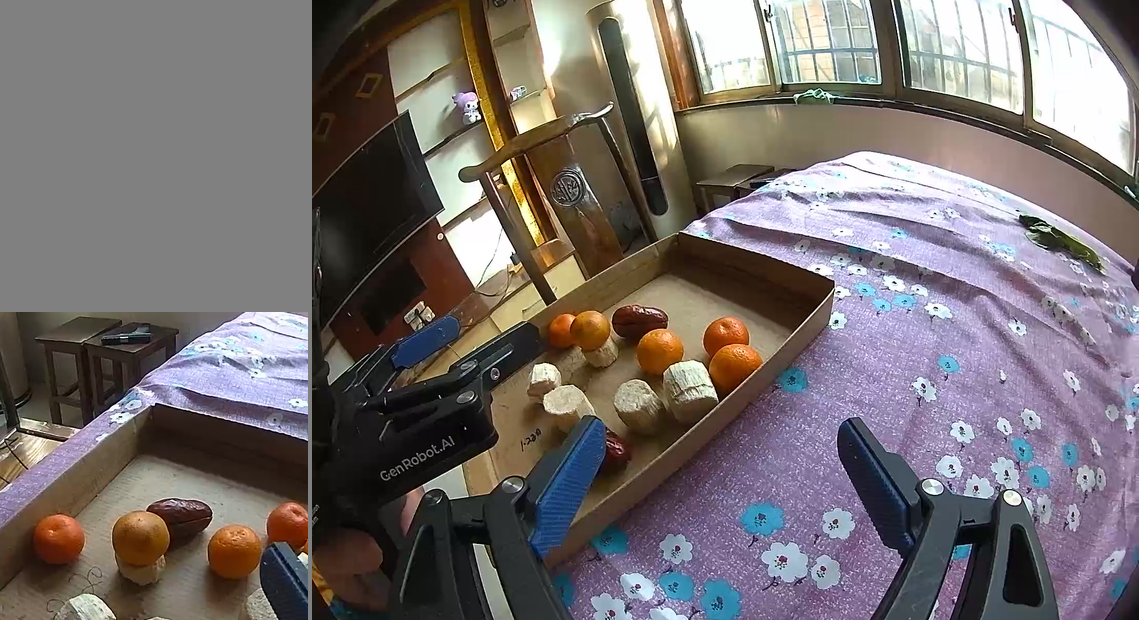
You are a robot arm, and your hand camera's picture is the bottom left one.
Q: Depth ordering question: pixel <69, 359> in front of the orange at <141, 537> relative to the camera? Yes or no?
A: No.
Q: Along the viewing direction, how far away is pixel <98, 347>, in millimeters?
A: It's roughly 1386 millimeters from the lens.
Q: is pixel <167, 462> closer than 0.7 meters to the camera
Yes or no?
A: Yes.
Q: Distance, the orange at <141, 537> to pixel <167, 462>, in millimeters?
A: Around 140 millimeters.
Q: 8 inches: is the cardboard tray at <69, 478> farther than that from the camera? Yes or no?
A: Yes.
